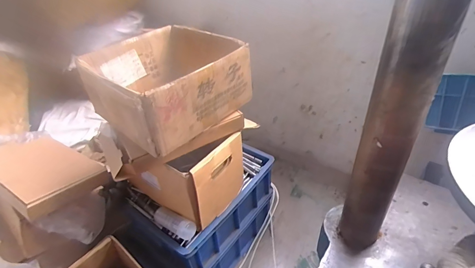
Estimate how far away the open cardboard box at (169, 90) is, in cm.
66.9
